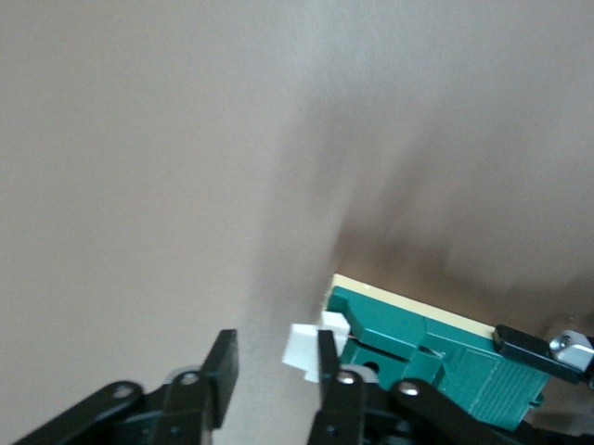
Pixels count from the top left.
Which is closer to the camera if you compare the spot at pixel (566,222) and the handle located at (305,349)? The handle located at (305,349)
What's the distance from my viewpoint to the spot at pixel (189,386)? 0.114 m
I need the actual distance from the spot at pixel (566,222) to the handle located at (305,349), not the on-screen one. 0.149 m
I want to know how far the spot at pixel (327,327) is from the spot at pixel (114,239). 0.157 m
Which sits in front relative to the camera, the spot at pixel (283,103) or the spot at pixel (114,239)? The spot at pixel (283,103)
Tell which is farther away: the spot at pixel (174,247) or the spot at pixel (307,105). The spot at pixel (174,247)
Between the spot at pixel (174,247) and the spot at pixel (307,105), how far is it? 0.121 m
